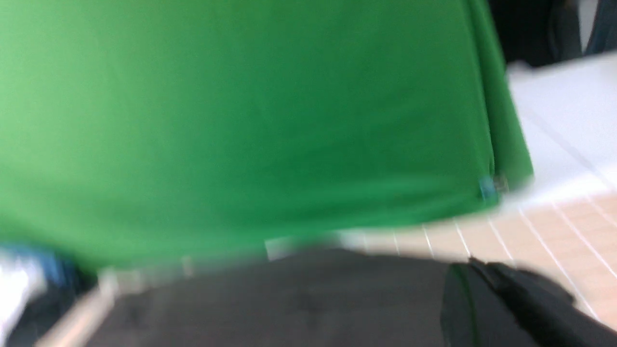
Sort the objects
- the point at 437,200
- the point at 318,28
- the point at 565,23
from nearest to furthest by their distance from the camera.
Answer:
the point at 318,28, the point at 437,200, the point at 565,23

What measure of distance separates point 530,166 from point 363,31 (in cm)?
34.2

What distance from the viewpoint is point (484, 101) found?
0.616 meters

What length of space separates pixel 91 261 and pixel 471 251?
0.645 m

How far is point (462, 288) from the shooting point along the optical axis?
10.4 cm

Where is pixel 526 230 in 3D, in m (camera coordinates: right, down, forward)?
(0.299, 0.074, 0.598)

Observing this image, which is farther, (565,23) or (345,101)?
(565,23)

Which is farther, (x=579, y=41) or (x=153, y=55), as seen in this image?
(x=579, y=41)

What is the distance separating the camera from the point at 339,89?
596 millimetres

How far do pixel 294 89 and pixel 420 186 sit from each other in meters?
0.243

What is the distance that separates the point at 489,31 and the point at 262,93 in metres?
0.309

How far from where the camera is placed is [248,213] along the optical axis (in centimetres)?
71.3

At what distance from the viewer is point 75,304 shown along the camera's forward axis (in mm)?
718

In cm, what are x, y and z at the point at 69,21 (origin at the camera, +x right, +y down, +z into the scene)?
(-31.4, -20.5, 58.0)

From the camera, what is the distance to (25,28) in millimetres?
590

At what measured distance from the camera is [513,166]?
2.174 ft

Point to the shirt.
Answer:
(289, 299)

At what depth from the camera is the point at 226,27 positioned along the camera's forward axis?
1.854 ft
